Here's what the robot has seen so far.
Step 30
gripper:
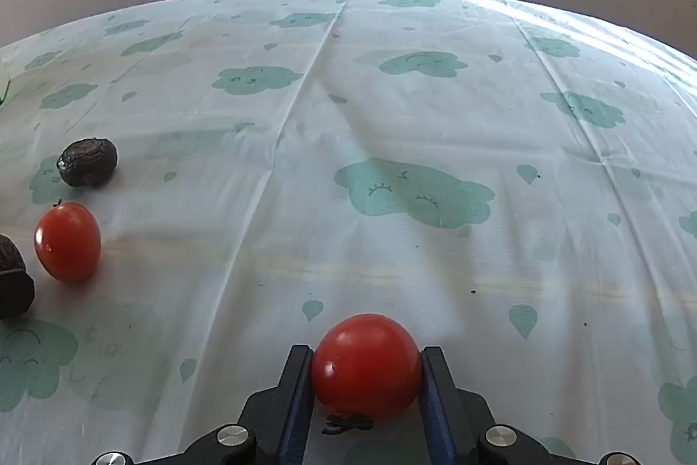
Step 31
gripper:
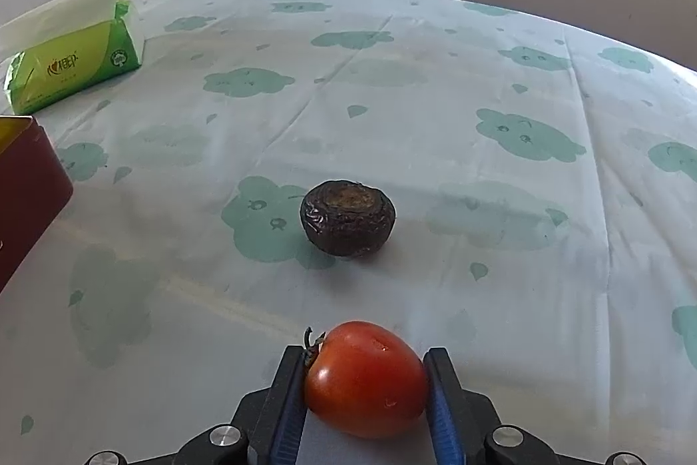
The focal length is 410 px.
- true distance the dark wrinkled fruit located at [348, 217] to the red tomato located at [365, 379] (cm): 6.5
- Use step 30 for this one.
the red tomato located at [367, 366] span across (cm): 2.9
